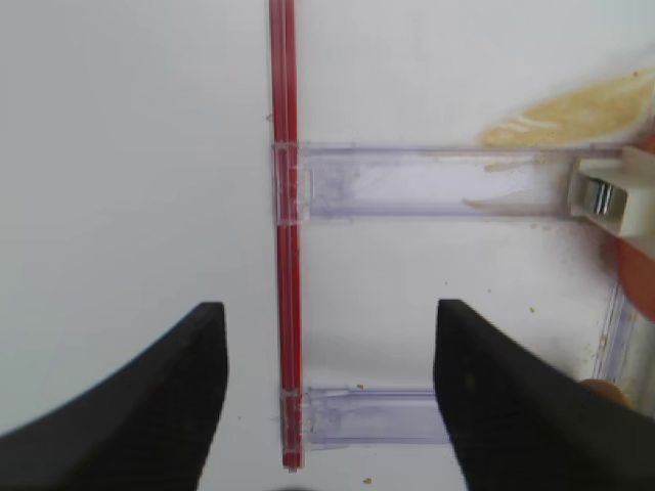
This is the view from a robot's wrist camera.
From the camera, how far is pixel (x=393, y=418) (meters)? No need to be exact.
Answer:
Depth: 0.28 meters.
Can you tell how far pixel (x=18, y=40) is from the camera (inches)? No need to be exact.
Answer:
Depth: 8 inches.
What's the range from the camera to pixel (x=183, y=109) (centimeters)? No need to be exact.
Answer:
The depth is 22 centimeters.
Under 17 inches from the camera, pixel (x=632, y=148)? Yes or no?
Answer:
Yes.
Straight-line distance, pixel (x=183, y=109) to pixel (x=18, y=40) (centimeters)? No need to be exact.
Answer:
About 7 centimeters.
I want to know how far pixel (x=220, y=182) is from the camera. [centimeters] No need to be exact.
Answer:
About 23 centimeters.
